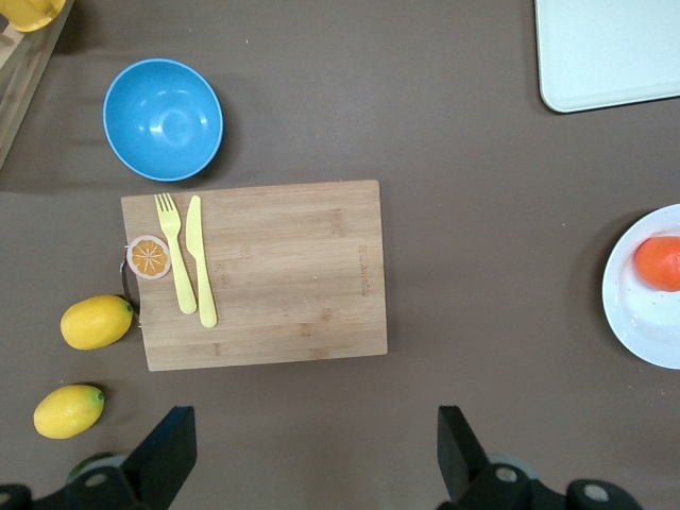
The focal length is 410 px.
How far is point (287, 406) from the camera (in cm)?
58.8
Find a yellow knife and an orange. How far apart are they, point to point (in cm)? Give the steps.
Yellow knife: at (194, 225), depth ≈ 52.3 cm
Orange: at (657, 255), depth ≈ 54.0 cm
Gap in the image plane ≈ 60.5 cm
Depth gap = 54.0 − 52.3 = 1.7 cm
Distance = √(gap in the image plane² + depth gap²) = √(60.5² + 1.7²) = 60.5 cm
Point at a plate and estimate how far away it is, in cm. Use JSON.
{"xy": [643, 313], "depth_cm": 58.2}
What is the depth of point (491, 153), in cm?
53.9
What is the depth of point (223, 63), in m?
0.507
